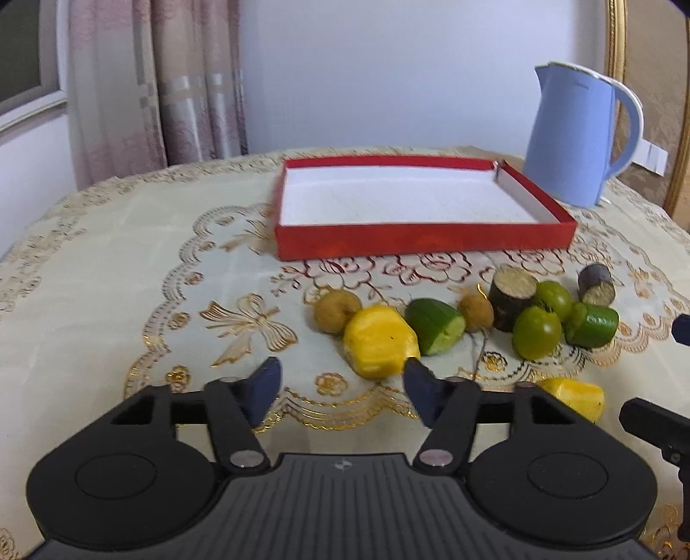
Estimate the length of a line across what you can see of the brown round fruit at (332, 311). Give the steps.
Actual size ≈ 3.0 cm
Opposite edges: (319, 328), (349, 291)
Apparent size = √((349 − 319)² + (328 − 291)²) = 48 px
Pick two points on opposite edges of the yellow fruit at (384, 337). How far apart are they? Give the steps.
Actual size ≈ 4.0 cm
Opposite edges: (351, 366), (404, 321)
Apparent size = √((404 − 351)² + (366 − 321)²) = 70 px
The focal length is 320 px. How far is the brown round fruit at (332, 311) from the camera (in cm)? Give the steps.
Distance from the camera = focal length × actual size ÷ apparent size = 320 × 3.0 ÷ 48 = 20.0 cm
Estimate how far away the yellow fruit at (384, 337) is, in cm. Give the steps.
Distance from the camera = focal length × actual size ÷ apparent size = 320 × 4.0 ÷ 70 = 18.3 cm
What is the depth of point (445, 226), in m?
0.261
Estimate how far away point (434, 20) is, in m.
0.739
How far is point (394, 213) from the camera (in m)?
0.337
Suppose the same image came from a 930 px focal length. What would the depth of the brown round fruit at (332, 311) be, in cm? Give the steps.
Distance from the camera = focal length × actual size ÷ apparent size = 930 × 3.0 ÷ 48 = 58.1 cm
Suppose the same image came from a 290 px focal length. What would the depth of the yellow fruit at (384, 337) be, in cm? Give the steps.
Distance from the camera = focal length × actual size ÷ apparent size = 290 × 4.0 ÷ 70 = 16.6 cm
